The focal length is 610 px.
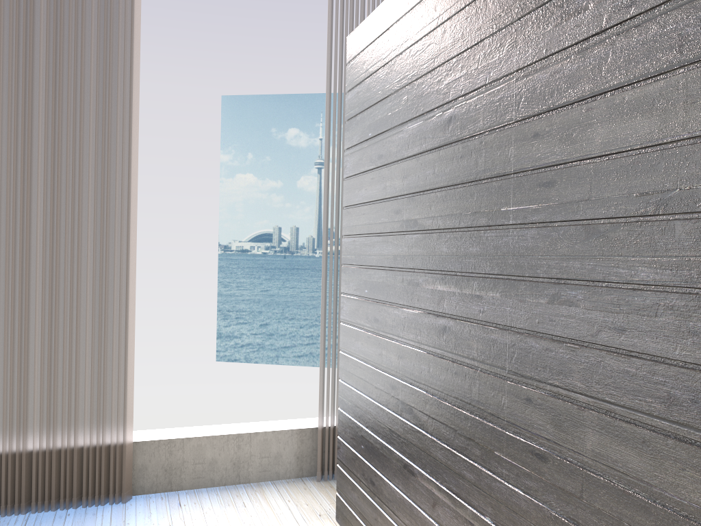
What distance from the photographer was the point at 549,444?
1.35 metres

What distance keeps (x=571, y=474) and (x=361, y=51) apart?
6.08 feet

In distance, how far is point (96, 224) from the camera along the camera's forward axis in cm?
277

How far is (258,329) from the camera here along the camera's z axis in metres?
33.2

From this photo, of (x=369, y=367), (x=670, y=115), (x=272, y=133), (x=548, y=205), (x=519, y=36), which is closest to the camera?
(x=670, y=115)

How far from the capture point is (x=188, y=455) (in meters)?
3.00

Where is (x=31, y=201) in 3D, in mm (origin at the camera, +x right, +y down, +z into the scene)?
(-1407, -270, 2675)

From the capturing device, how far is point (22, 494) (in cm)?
268

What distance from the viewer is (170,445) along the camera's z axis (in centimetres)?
297

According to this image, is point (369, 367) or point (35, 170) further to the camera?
point (35, 170)

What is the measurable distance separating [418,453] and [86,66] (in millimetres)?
2213

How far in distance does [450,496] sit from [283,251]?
31.5 meters

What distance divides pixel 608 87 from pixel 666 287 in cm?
42

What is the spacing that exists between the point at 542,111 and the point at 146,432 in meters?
2.53

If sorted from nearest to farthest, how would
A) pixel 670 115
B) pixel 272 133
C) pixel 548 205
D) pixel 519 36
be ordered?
pixel 670 115
pixel 548 205
pixel 519 36
pixel 272 133

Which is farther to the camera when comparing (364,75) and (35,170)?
(35,170)

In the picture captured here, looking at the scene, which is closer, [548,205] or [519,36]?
[548,205]

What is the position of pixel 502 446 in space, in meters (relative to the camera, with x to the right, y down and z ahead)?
(0.38, 0.46, 1.52)

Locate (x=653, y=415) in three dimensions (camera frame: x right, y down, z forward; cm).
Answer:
(54, 27, 109)

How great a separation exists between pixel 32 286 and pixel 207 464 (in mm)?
1191

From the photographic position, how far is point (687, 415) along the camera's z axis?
1.02 metres

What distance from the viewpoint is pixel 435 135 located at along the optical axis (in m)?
1.88

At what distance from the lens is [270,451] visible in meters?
3.14
